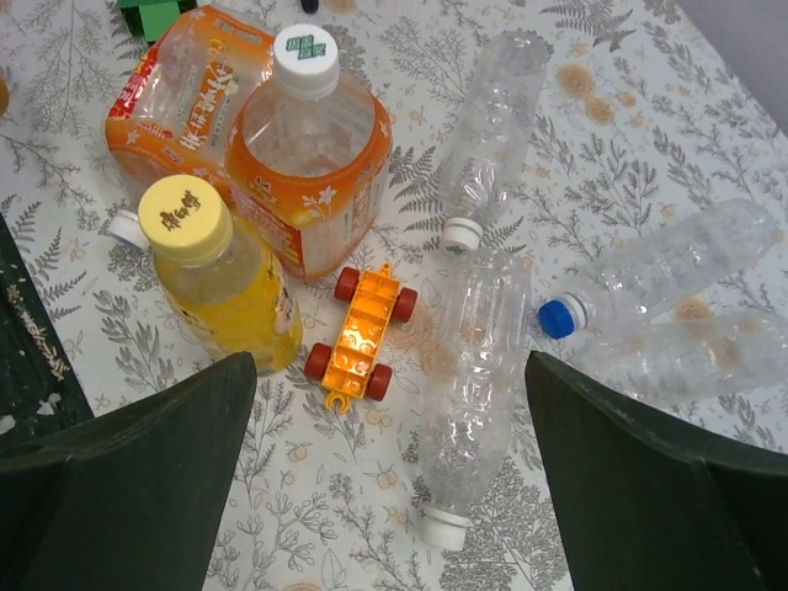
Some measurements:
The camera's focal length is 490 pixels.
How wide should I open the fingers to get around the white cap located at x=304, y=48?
Around 28 mm
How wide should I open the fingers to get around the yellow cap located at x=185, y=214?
Around 29 mm
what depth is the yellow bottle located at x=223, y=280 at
Around 196 mm
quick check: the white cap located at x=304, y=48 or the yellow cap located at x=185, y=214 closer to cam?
The yellow cap
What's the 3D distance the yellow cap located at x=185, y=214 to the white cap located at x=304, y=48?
Around 101 mm
